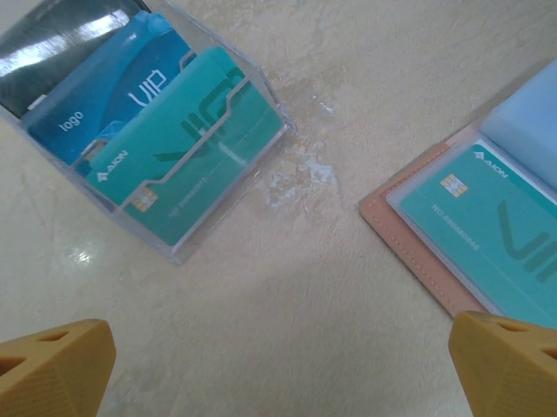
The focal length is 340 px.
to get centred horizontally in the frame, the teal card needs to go left.
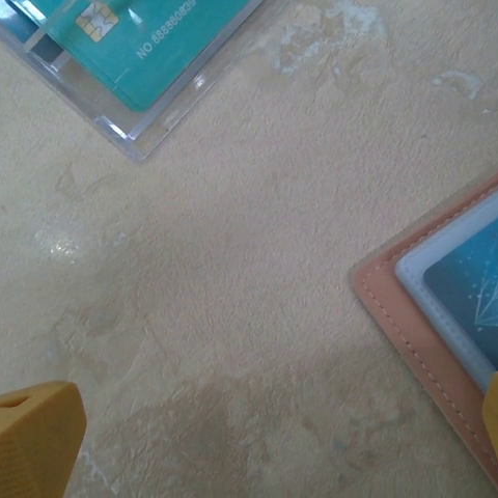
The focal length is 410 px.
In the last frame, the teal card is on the left.
